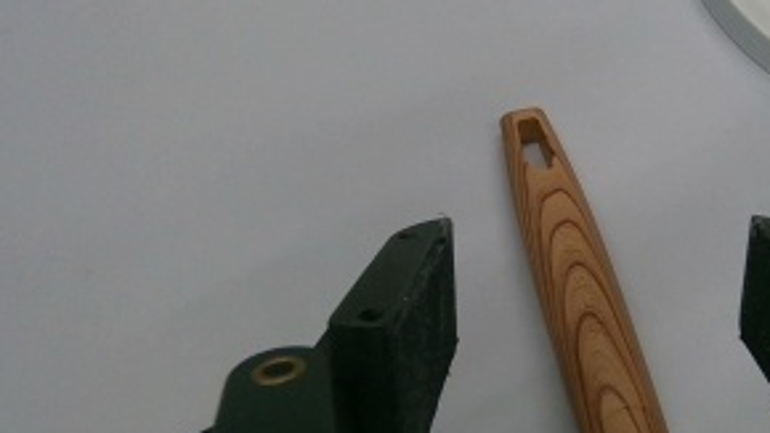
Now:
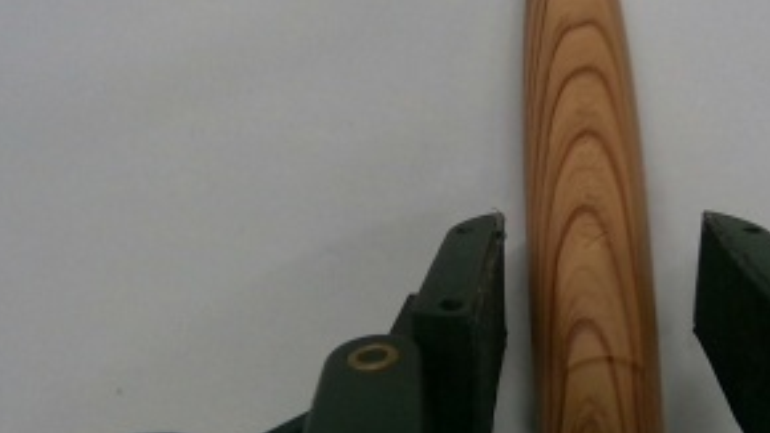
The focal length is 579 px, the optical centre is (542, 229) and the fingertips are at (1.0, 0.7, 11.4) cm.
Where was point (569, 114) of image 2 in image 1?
[561, 253]
